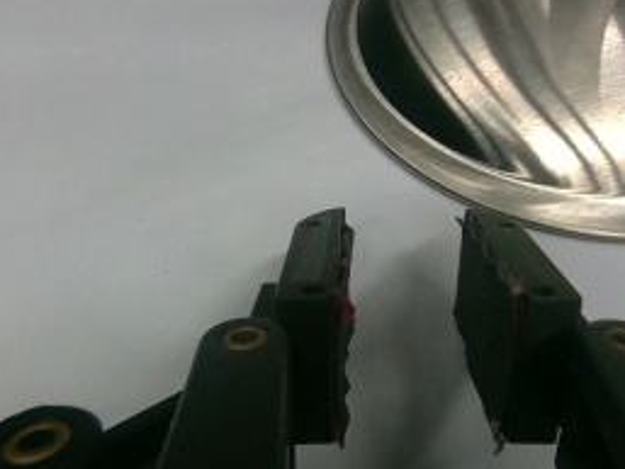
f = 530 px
With the surface at (x=460, y=195) set to zero depth, the surface at (x=339, y=15) sits at 3.7 centimeters.
Weighing the surface at (x=173, y=234) against the surface at (x=15, y=117) for camera distance, the nearer is the surface at (x=173, y=234).
Measured from the camera, the surface at (x=524, y=249) is 7.6 centimeters away.
From the lens, the surface at (x=387, y=314) is about 11.2 centimeters away.
From the surface at (x=339, y=15) to the surface at (x=460, y=195) it is 7.3 centimeters.
The estimated depth of the surface at (x=363, y=253) from the camera is 12.0 centimeters.
